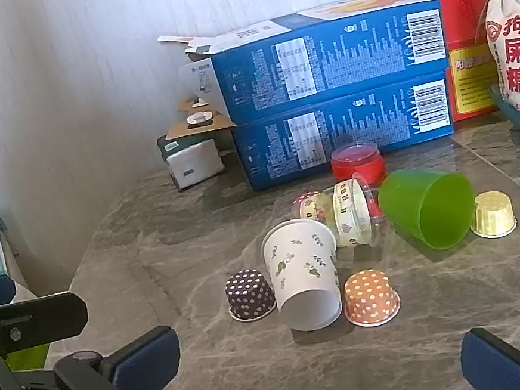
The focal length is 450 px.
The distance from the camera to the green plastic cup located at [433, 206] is 415 millimeters.
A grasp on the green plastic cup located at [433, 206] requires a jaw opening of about 67 millimeters.
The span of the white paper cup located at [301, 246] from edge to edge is 56 millimeters.
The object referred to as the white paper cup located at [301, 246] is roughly 99 millimeters long.
